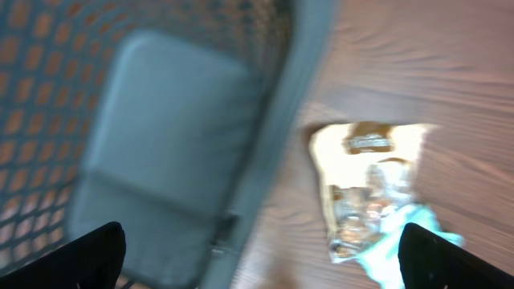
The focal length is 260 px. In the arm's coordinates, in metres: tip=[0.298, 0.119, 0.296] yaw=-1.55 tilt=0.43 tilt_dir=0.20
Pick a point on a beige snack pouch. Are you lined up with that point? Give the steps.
Beige snack pouch: at (366, 152)
Where the gripper would land: (260, 217)
Gap right in the image ~ 0.123 m
Gap up in the image ~ 0.016 m
Image right, in the arm's axes = (cos(yaw), sin(yaw)) = (cos(-1.55), sin(-1.55)) = (0.021, -1.000)
Image up, in the arm's axes = (-sin(yaw), cos(yaw)) = (1.000, 0.021)
Move = gap right * image right + gap up * image up = 0.123 * (0.021, -1.000) + 0.016 * (1.000, 0.021) = (0.019, -0.123) m
Goal = tip + move = (0.298, 0.119) + (0.019, -0.123) = (0.317, -0.004) m
Length of the move = sqrt(0.019**2 + (-0.123)**2) = 0.124 m
Lined up (within 0.02 m)? 0.124 >= 0.02, so no
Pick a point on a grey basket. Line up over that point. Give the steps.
Grey basket: at (179, 75)
Where the gripper would land: (260, 217)
Gap right in the image ~ -0.138 m
Gap up in the image ~ 0.125 m
Image right, in the arm's axes = (cos(yaw), sin(yaw)) = (cos(-1.55), sin(-1.55)) = (0.021, -1.000)
Image up, in the arm's axes = (-sin(yaw), cos(yaw)) = (1.000, 0.021)
Move = gap right * image right + gap up * image up = -0.138 * (0.021, -1.000) + 0.125 * (1.000, 0.021) = (0.122, 0.141) m
Goal = tip + move = (0.298, 0.119) + (0.122, 0.141) = (0.420, 0.260) m
Length of the move = sqrt(0.122**2 + 0.141**2) = 0.186 m
Lined up to begin with (within 0.02 m)? 0.186 >= 0.02, so no
